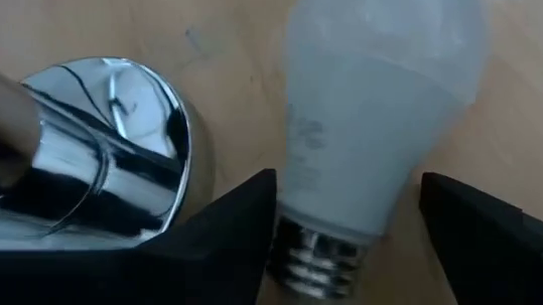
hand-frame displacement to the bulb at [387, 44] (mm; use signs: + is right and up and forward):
[+10, +44, +0]
